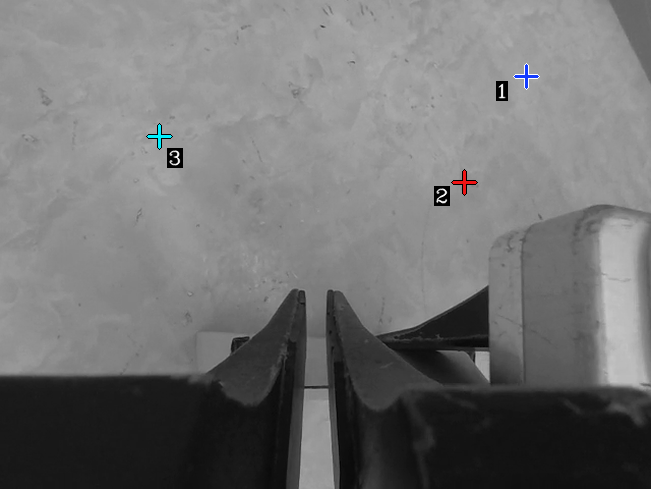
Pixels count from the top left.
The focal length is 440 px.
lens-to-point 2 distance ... 36.3 cm
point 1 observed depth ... 42.5 cm
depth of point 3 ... 26.1 cm
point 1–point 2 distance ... 15.0 cm
